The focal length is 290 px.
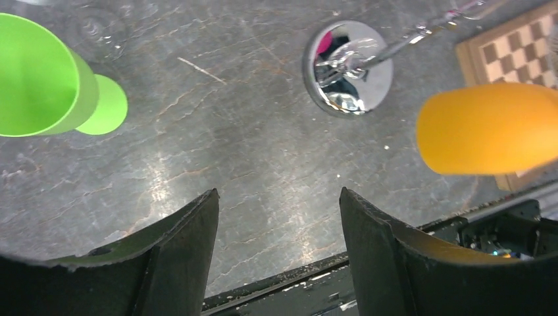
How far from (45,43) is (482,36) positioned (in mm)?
596

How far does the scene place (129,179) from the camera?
1.206ft

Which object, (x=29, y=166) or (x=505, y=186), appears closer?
(x=29, y=166)

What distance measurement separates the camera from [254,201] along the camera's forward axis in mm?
415

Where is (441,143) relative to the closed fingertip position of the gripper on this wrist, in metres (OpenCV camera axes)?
(0.140, -0.032, 0.098)

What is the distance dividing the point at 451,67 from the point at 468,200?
0.245m

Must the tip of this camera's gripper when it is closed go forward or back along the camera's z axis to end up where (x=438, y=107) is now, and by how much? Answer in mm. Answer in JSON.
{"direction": "forward", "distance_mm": 102}

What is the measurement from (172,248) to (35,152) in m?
0.367

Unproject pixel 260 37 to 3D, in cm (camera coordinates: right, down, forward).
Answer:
(-3.2, -17.2, 40.3)

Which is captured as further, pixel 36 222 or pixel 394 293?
pixel 36 222

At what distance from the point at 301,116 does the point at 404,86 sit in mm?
190

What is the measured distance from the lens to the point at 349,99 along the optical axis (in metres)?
0.425

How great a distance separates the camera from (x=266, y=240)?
42.3cm

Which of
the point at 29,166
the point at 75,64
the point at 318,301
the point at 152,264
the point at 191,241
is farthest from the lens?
the point at 318,301

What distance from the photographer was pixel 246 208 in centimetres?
41.2

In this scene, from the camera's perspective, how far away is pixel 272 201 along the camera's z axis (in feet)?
1.385

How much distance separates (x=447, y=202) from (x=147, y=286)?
1.819 feet

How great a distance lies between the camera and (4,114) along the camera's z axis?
20.5 centimetres

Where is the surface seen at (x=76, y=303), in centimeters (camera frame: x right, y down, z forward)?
(-3.7, 2.6, 5.0)

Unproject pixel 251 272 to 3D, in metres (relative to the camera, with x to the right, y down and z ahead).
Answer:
(-0.047, 0.167, 0.420)

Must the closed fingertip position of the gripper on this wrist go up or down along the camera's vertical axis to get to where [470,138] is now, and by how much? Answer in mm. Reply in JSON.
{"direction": "up", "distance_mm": 35}

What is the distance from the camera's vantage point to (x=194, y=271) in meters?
0.106

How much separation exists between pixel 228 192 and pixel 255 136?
8.9cm

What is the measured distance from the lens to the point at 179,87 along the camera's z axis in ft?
1.239

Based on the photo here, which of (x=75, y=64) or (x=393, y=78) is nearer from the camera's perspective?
(x=75, y=64)

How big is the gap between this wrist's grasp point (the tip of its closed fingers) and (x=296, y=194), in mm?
286

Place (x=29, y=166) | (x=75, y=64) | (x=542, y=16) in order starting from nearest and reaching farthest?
(x=75, y=64), (x=29, y=166), (x=542, y=16)
